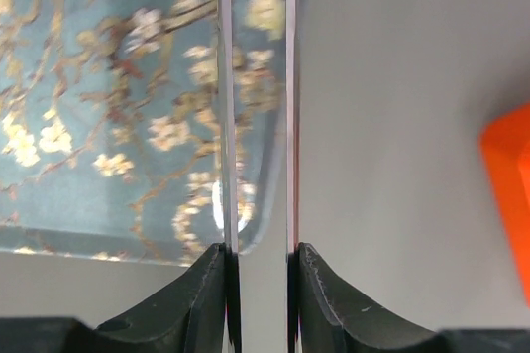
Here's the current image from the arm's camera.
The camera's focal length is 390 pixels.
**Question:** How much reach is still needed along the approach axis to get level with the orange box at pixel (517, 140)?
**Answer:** about 113 mm

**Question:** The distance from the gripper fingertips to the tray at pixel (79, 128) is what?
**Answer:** about 173 mm

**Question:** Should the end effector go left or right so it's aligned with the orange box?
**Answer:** right

